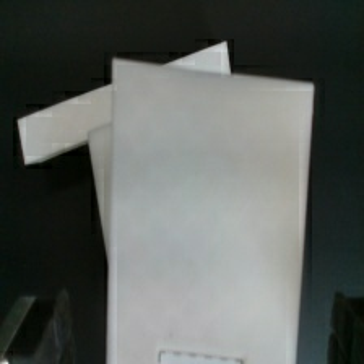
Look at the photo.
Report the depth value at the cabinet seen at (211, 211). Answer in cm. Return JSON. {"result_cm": 7.2}
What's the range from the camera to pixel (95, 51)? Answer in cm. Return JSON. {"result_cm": 22.9}
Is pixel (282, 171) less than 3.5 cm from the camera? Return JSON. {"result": false}
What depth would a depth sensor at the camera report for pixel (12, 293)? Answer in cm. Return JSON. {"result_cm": 23.2}
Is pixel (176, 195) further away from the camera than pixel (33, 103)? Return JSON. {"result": false}
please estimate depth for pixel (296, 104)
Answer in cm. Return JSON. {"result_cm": 7.4}
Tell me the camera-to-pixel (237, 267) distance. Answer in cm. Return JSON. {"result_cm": 7.4}
